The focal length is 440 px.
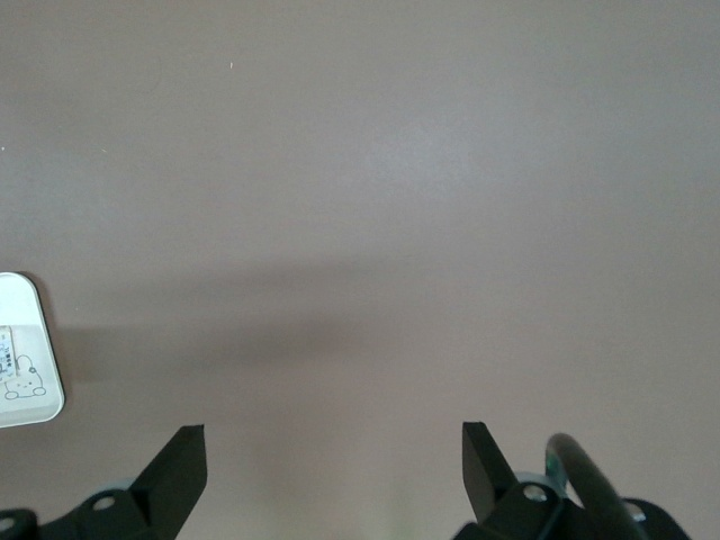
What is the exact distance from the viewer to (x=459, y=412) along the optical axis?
628 millimetres

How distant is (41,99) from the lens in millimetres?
563

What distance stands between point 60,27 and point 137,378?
1.557 feet

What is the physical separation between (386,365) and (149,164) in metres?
0.422

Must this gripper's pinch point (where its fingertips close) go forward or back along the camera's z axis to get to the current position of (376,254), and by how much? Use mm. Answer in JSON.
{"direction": "forward", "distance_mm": 429}

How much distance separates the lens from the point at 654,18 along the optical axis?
21.26 inches

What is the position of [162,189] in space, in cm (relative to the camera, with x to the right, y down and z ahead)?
(-26.8, -11.0, 58.1)

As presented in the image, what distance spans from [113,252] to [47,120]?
188 millimetres

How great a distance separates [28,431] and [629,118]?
0.951 metres

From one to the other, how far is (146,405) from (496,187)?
58.3 cm

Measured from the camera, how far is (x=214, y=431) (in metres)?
0.636

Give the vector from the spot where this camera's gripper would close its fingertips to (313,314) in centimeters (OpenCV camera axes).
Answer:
(-5.8, 0.0, 44.3)

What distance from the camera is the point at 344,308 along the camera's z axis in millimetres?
605

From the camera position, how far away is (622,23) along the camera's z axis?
541mm

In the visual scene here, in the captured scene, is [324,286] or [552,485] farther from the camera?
[324,286]

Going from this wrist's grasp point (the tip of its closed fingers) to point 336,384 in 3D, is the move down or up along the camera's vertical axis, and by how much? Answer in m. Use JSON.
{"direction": "down", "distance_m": 0.101}

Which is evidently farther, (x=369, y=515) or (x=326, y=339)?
(x=369, y=515)

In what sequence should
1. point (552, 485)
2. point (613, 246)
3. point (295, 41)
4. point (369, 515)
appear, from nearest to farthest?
point (552, 485) → point (295, 41) → point (613, 246) → point (369, 515)

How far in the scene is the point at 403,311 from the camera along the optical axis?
60.4 centimetres

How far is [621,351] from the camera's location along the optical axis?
61.1 cm

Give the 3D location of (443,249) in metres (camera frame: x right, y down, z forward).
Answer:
(0.110, -0.031, 0.590)

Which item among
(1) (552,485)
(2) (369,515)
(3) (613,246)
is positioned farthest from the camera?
(2) (369,515)

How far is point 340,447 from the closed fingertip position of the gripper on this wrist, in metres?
0.515

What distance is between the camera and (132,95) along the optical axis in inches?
22.11

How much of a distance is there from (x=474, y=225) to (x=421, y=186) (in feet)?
0.291

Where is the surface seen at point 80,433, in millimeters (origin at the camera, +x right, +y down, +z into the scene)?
(-419, 240, 640)

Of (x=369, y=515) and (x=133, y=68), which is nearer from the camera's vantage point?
(x=133, y=68)
